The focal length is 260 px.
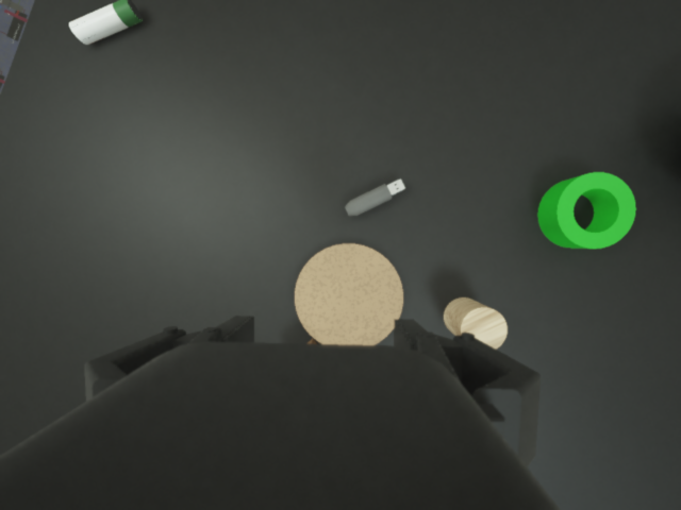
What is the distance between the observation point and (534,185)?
0.204 metres

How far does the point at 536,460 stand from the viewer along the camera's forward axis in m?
0.215

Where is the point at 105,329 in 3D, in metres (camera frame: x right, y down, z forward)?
(-0.205, 0.066, 0.224)

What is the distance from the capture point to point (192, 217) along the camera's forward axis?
0.708 ft

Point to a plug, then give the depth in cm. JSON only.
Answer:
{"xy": [374, 198], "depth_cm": 19.9}

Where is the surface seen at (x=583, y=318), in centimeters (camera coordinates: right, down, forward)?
(19.7, 5.1, 20.8)

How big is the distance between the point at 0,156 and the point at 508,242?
43.3 cm

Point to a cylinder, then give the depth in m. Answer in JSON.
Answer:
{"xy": [476, 321], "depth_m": 0.179}

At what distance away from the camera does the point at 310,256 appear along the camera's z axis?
21.4cm

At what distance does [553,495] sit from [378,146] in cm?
32.7

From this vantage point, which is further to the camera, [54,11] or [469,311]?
[54,11]

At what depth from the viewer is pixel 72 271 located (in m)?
0.222

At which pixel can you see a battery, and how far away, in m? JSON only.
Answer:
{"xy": [105, 21], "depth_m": 0.199}

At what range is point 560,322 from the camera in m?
0.208

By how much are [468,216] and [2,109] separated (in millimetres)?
401

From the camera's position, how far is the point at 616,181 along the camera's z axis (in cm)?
18.3

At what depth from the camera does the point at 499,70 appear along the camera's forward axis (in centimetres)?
20.1

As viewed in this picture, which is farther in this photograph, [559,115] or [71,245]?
[71,245]

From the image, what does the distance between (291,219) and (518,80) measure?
0.690 ft

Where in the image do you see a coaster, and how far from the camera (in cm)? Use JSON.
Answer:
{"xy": [348, 295], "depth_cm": 21.0}
